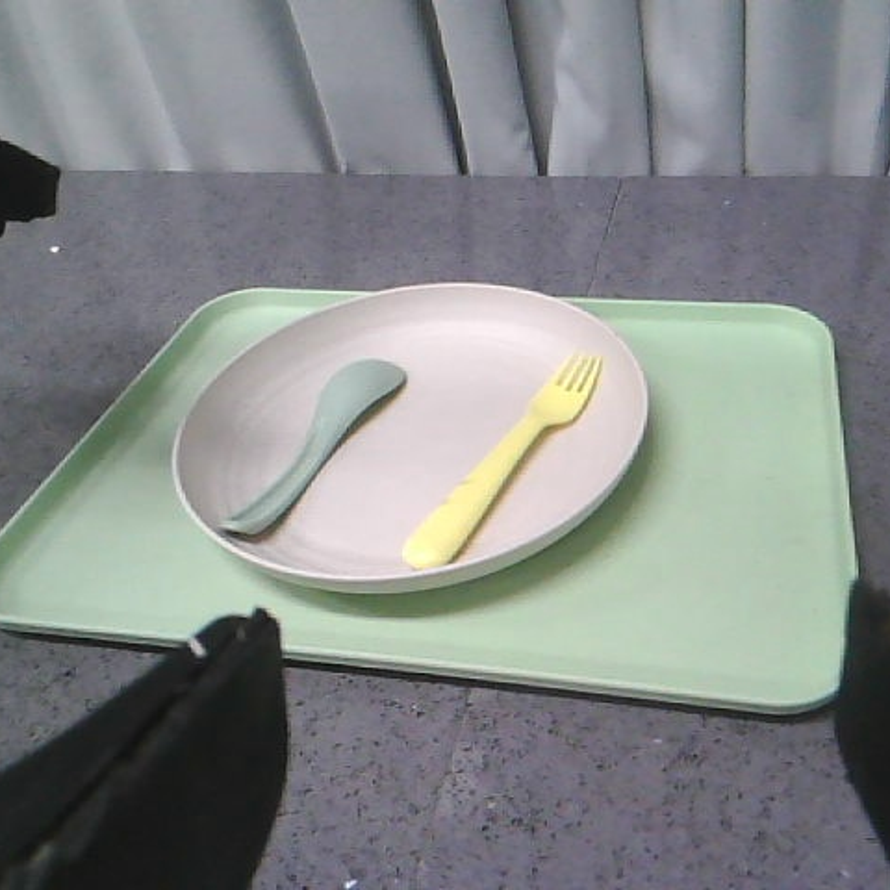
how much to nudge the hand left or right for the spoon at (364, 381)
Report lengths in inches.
Left 3.8 inches.
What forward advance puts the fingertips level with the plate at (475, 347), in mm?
398 millimeters.
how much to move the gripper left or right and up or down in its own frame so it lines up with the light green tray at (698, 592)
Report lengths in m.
Right 0.061 meters / down 0.125 meters.
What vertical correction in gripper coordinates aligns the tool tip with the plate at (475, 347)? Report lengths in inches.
Down 2.7 inches.
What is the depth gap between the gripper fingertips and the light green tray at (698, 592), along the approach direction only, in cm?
22.8 centimeters.
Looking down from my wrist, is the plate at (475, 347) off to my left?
Yes.
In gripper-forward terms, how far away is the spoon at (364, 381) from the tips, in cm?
36.0 centimeters.
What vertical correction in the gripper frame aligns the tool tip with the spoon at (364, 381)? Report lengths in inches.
Down 3.0 inches.
